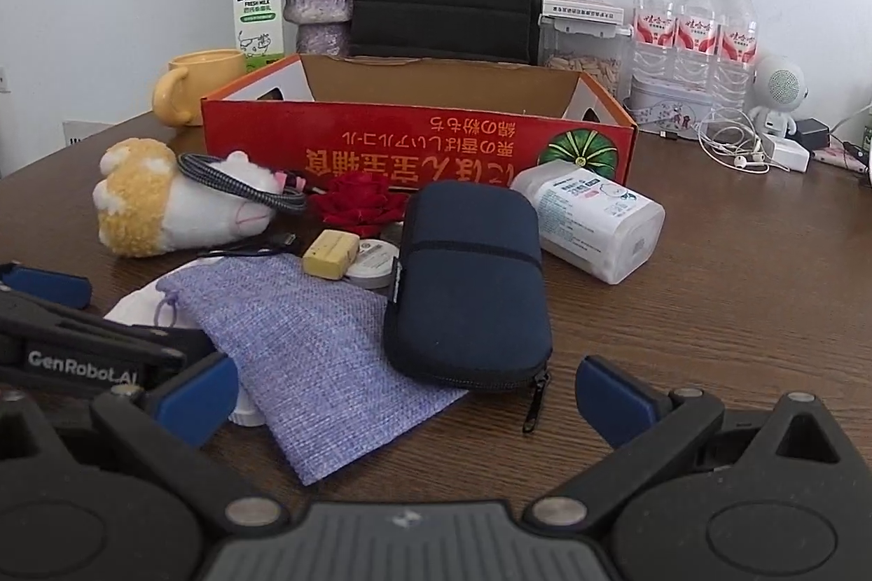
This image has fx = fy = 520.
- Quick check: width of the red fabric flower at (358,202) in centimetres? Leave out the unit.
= 4.6
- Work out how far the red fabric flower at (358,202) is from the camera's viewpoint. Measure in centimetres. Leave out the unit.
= 31.7
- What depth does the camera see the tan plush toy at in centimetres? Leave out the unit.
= 27.9
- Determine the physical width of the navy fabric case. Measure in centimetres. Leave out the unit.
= 7.0
